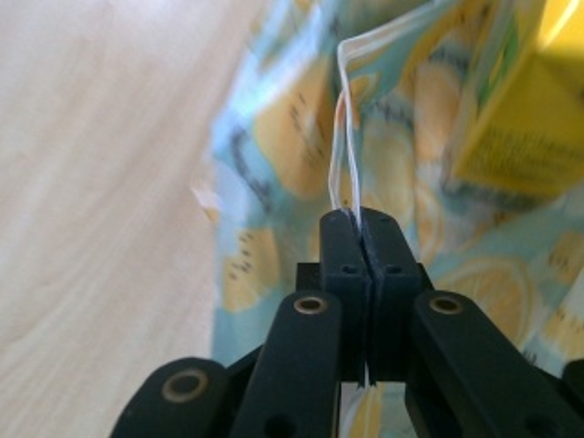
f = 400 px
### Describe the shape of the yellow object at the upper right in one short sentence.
It is box-shaped, with flat sides and straight edges.

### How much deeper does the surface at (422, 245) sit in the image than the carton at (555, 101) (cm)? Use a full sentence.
Behind the carton at (555, 101), at a greater camera distance, sits the surface at (422, 245), by 8.3 cm.

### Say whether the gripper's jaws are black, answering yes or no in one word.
Yes

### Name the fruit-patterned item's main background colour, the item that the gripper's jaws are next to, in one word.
Blue

